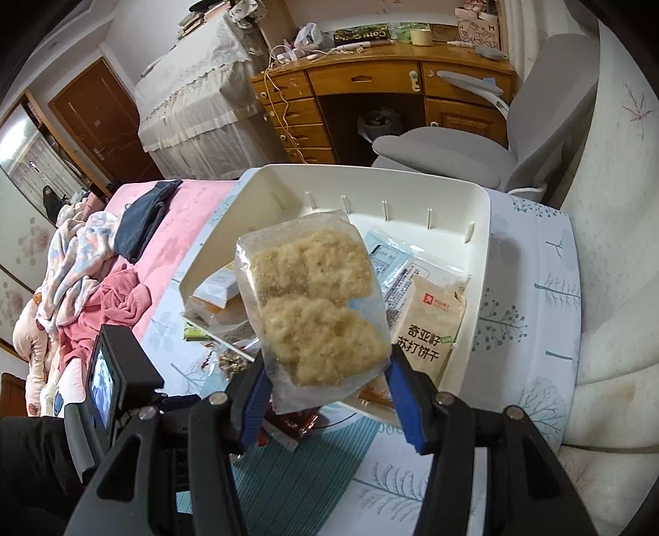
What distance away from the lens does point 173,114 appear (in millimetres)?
1173

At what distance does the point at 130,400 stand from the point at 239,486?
213 millimetres

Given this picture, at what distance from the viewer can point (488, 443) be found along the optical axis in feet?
0.205

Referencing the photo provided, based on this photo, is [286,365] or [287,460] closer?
[286,365]

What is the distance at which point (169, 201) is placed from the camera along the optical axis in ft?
2.795

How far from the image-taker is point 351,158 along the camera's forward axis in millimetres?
1352

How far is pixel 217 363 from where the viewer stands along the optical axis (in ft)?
0.932

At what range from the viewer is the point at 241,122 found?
112.3 centimetres

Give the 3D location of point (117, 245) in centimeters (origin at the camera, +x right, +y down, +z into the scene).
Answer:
(-92.7, -16.6, 79.0)

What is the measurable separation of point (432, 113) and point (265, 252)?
1.026 meters

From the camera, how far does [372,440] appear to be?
0.729ft

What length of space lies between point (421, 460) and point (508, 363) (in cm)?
13.8

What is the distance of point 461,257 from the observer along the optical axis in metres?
0.282

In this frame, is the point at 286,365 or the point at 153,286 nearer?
the point at 286,365

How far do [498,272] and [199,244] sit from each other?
1.650ft

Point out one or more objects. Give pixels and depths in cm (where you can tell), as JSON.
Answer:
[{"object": "grey chair", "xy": [515, 144]}, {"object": "white bin", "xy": [478, 264]}, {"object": "beige cracker pack", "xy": [433, 330], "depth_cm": 21.8}, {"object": "wooden desk", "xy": [371, 95]}]

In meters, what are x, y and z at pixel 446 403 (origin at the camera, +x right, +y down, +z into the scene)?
(0.040, 0.041, 0.074)

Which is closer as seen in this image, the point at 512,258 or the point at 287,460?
the point at 287,460
